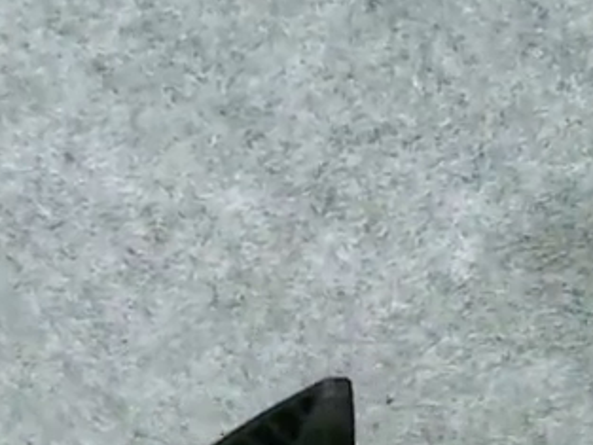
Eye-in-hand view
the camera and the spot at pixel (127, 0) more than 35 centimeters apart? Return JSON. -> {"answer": false}
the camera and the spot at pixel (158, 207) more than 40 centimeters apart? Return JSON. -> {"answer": false}
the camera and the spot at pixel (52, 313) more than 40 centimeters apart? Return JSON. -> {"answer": false}
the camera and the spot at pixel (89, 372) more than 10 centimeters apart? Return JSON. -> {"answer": true}
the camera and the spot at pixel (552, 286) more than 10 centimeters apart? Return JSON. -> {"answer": true}
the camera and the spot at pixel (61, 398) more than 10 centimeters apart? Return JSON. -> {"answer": true}
